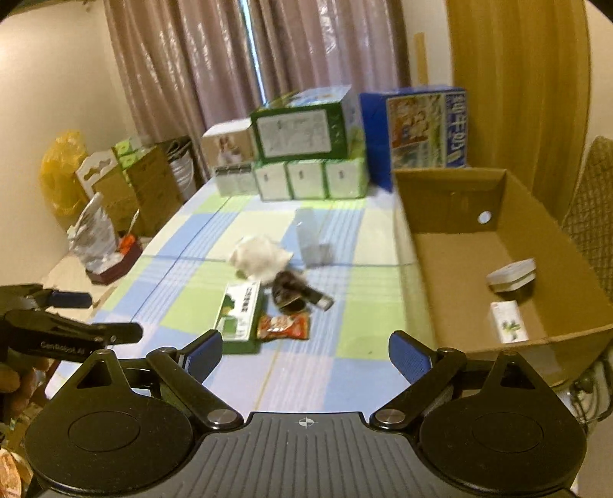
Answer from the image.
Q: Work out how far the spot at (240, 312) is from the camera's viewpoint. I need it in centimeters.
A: Its depth is about 39.2 centimeters.
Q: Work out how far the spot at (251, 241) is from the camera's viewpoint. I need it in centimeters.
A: Its depth is about 45.6 centimeters.
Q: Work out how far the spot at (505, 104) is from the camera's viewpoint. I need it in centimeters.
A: Its depth is about 56.4 centimeters.
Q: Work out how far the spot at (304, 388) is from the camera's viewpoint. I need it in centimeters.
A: Its depth is about 32.0 centimeters.
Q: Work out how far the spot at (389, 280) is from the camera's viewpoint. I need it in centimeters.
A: Its depth is about 43.3 centimeters.
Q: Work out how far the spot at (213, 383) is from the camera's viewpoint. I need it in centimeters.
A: Its depth is about 34.0 centimeters.
